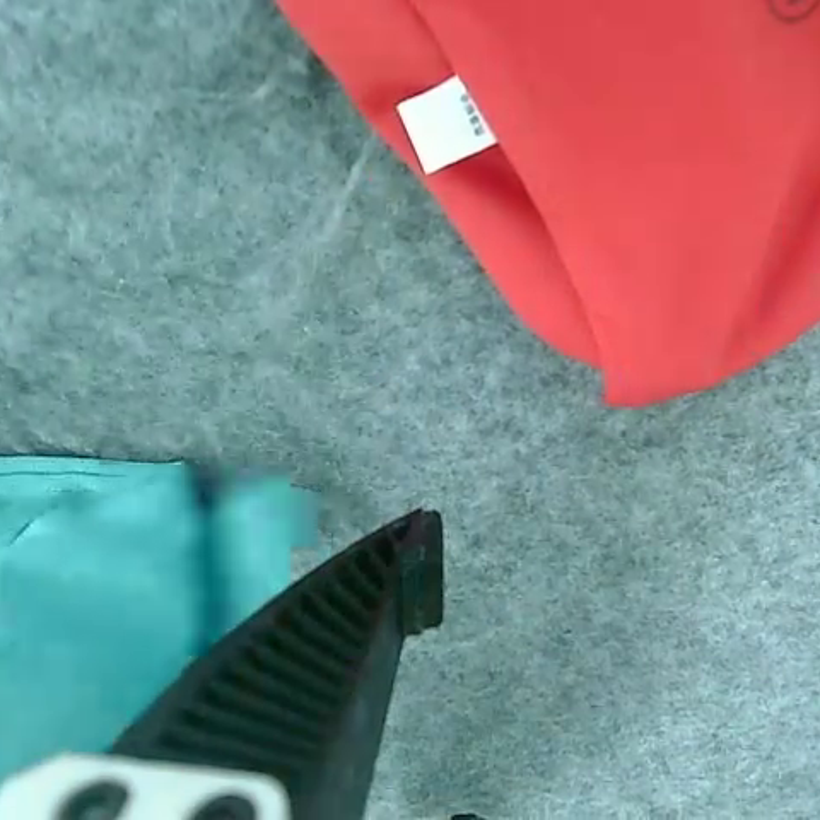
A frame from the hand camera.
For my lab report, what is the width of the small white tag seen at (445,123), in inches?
0.5in.
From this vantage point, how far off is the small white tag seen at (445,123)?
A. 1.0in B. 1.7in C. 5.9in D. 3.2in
C. 5.9in
